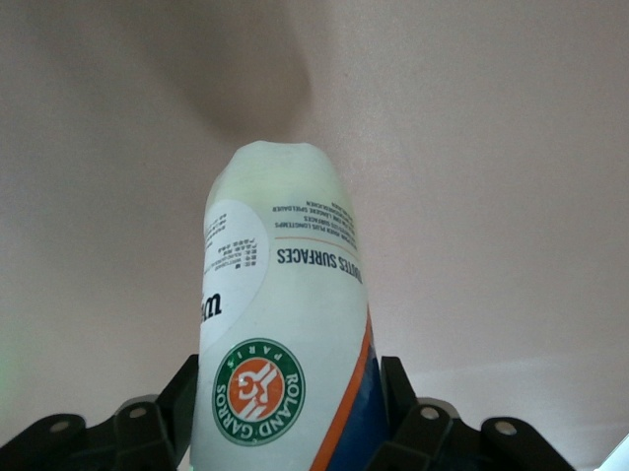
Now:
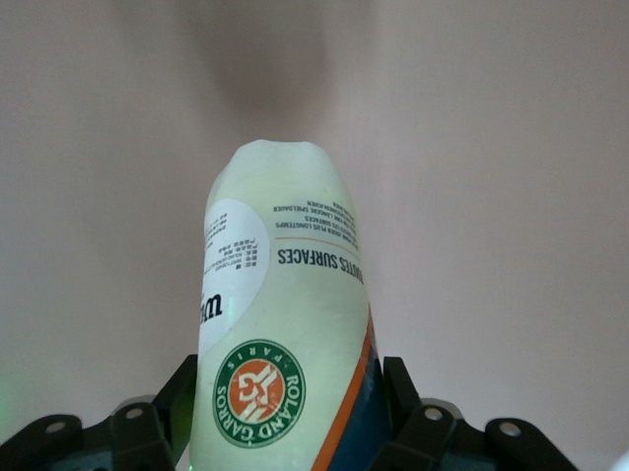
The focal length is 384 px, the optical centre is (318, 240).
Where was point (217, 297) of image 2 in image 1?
moved
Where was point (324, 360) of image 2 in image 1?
moved
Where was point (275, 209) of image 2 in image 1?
moved
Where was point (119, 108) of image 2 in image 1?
out of view
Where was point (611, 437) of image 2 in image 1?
out of view
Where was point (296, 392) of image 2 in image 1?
moved
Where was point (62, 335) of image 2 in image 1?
[47, 247]
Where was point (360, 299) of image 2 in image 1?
moved
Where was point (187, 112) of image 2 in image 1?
out of view
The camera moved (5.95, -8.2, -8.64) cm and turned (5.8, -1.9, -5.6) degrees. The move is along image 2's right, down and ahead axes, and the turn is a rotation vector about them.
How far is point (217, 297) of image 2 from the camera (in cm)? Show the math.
Match in image 1: it moved, so can't triangulate
Depth ≈ 12.7 cm
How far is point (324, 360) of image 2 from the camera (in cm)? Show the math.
Match in image 1: it moved, so can't triangulate
Depth ≈ 11.4 cm
